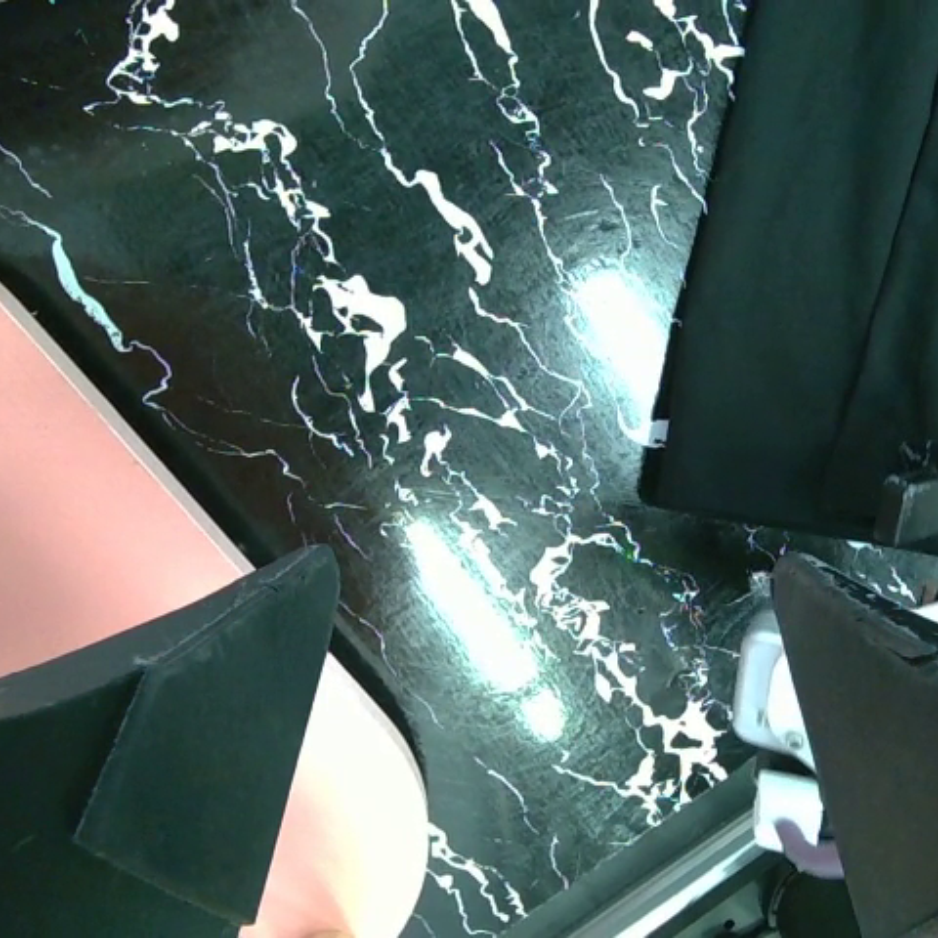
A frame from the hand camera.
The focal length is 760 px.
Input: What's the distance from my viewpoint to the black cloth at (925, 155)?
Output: 13.7in.
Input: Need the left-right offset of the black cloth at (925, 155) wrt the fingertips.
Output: 6.5in right.
